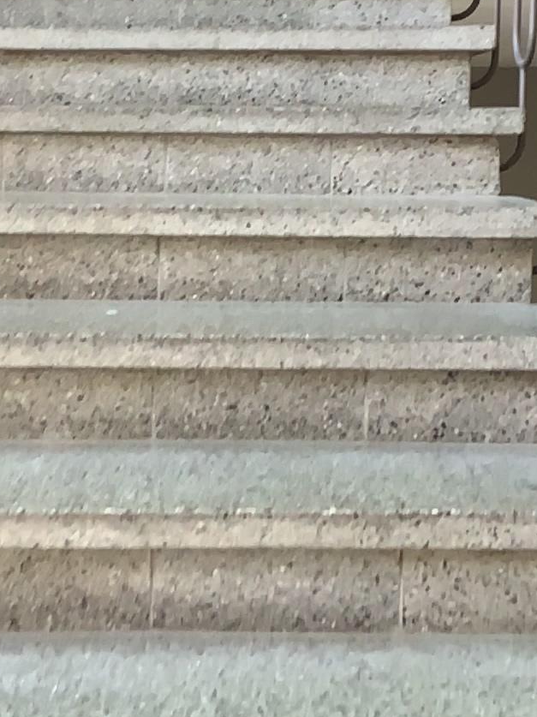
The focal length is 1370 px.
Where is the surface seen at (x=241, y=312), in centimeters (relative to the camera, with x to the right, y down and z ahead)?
(-4, -7, 210)

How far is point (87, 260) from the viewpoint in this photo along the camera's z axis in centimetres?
219

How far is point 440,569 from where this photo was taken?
1711 millimetres

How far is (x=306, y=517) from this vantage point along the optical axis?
1.68 metres

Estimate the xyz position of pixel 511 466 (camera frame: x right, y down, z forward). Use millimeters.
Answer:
(304, 133, 1768)

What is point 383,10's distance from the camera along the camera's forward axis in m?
2.90

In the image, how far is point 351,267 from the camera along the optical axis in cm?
222

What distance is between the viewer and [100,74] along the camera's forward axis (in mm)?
2740

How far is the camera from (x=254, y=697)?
60.6 inches

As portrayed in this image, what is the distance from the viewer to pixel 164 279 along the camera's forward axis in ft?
7.13

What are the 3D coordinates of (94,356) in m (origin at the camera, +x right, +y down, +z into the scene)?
(-0.25, 0.00, 1.97)

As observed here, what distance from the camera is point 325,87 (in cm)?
270
